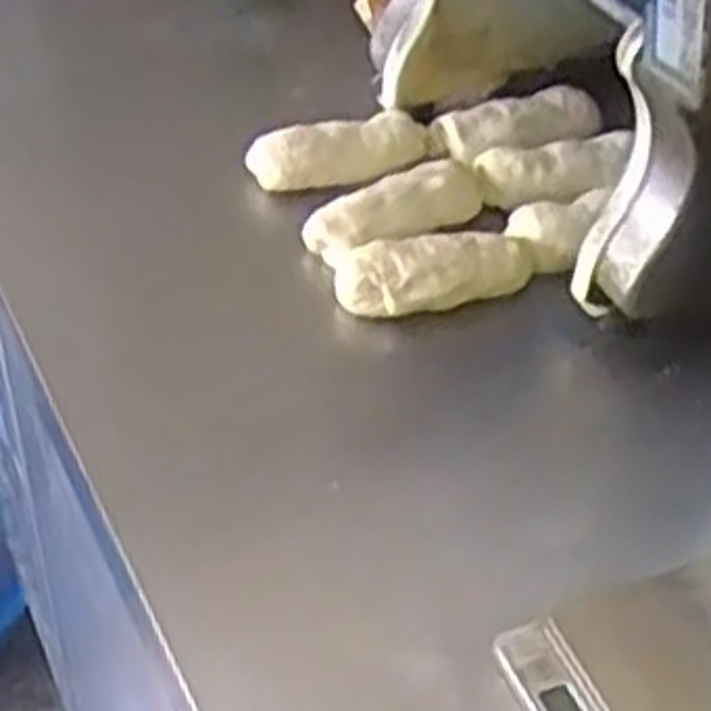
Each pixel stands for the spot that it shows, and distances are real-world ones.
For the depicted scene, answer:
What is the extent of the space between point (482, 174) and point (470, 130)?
1.63 inches

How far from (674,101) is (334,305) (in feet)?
0.769

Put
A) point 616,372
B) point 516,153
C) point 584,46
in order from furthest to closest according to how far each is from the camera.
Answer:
point 584,46, point 516,153, point 616,372

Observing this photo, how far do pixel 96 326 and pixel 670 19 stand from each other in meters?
0.489

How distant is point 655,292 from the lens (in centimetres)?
71.7

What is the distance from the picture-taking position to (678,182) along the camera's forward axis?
674 mm

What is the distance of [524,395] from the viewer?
74.8 centimetres

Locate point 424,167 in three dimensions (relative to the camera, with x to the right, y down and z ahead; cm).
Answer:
(4.2, -11.4, 82.1)

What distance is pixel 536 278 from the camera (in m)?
0.770

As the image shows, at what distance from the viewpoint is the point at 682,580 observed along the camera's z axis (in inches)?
23.85

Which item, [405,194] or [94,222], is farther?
[94,222]

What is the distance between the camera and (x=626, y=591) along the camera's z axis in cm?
60.2

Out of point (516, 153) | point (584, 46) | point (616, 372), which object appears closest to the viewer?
point (616, 372)

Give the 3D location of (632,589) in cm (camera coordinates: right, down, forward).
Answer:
(12.3, 10.3, 60.3)

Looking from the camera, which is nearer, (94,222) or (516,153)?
(516,153)

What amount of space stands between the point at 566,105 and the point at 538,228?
0.124 meters

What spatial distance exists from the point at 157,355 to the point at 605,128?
0.336m

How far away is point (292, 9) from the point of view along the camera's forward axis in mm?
1013

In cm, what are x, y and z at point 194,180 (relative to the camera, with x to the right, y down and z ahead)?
(-11.3, -12.3, 94.0)

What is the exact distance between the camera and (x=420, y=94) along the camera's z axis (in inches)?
34.54

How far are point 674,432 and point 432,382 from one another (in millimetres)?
137

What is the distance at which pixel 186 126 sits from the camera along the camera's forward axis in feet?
3.199
